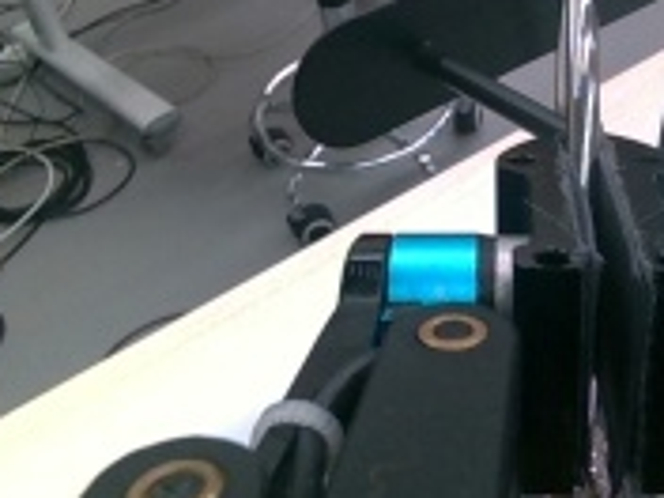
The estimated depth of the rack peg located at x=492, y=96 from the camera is thirteen centimetres.
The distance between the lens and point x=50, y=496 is thirty-two centimetres.
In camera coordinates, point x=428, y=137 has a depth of one hundred thirty-seven centimetres.
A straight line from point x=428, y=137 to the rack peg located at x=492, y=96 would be one hundred twenty-six centimetres long.
